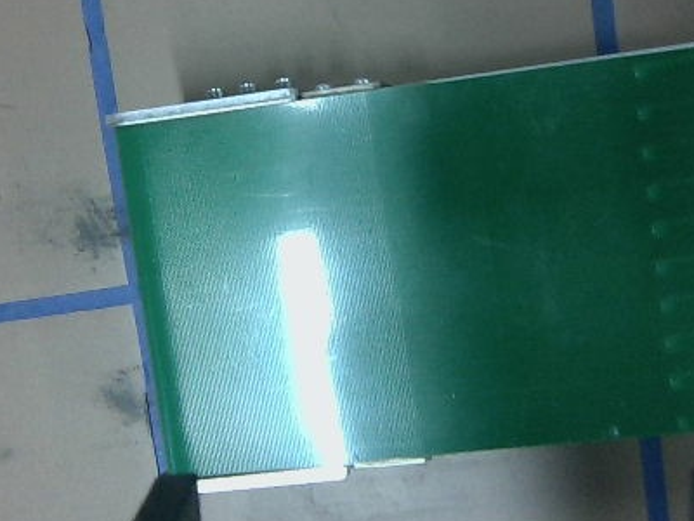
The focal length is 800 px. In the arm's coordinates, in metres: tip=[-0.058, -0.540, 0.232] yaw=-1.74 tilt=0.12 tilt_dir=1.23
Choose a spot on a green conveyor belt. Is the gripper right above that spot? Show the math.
Green conveyor belt: pixel (658, 242)
Spot straight below the gripper: (454, 311)
Error right in the image ≈ 0.078 m
Error up in the image ≈ 0.029 m
Image right, in the arm's axes = (cos(yaw), sin(yaw)) = (cos(-1.74), sin(-1.74)) = (-0.168, -0.986)
Image up, in the arm's axes = (-sin(yaw), cos(yaw)) = (0.986, -0.168)
Move = error right * image right + error up * image up = 0.078 * (-0.168, -0.986) + 0.029 * (0.986, -0.168) = (0.015, -0.082) m
New position = tip + move = (-0.058, -0.540) + (0.015, -0.082) = (-0.043, -0.622) m
Distance to move = sqrt(0.015^2 + (-0.082)^2) = 0.083 m
Lined up (within 0.02 m)? 0.083 >= 0.02, so no
